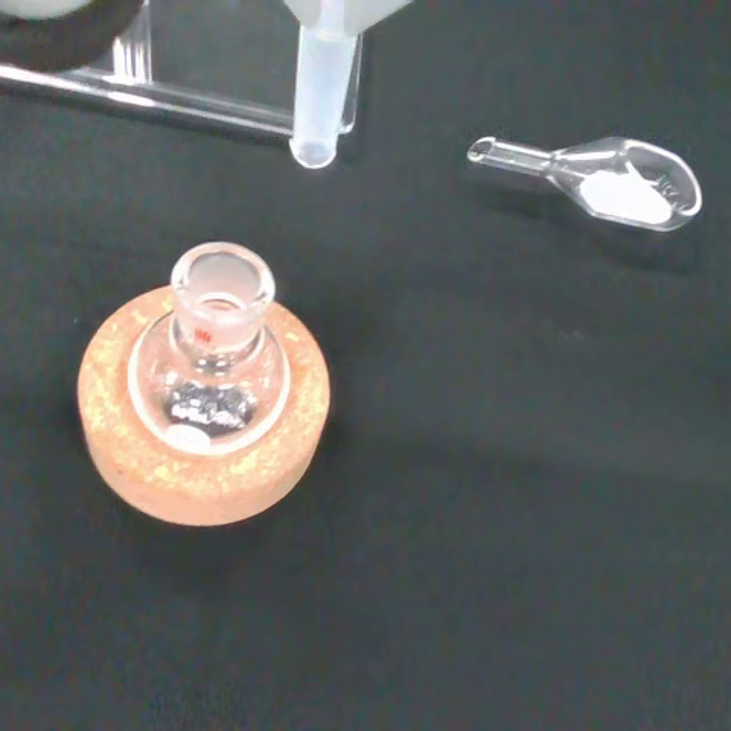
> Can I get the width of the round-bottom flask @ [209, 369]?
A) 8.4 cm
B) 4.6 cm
B
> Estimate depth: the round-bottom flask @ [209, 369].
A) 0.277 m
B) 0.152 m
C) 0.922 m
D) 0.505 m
A
